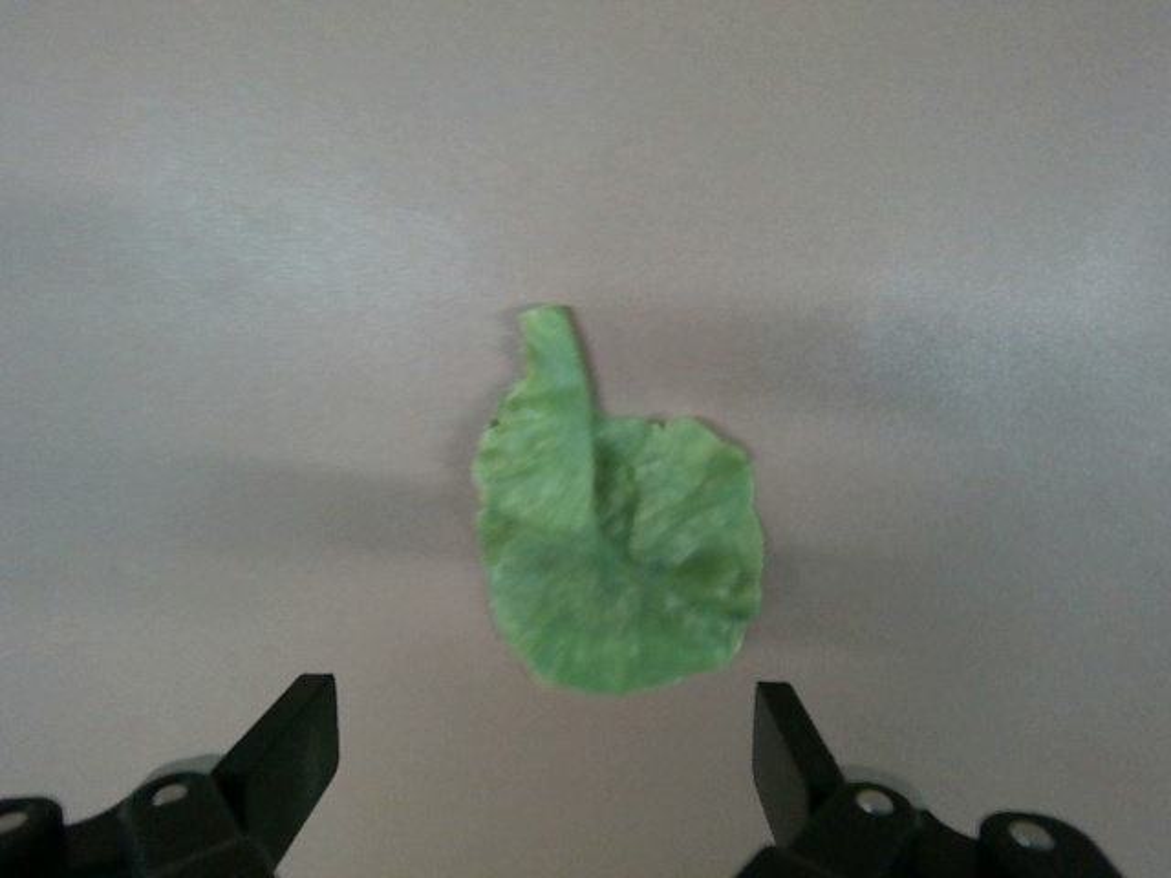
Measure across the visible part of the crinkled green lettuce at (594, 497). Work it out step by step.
Physical size: about 10.0 cm
Edges: (477, 514), (753, 475)
Size in pixels = sqrt((753 - 477)^2 + (514 - 475)^2) = 279 px
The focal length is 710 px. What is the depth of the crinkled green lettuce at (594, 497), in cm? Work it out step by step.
Distance = focal length * physical size / size in pixels = 710 * 10.0 / 279 = 25.4 cm
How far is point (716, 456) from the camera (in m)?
0.255
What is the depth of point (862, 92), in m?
0.235
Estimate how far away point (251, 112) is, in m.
0.238
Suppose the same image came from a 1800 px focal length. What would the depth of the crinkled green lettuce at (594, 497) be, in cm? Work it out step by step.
Distance = focal length * physical size / size in pixels = 1800 * 10.0 / 279 = 64.5 cm
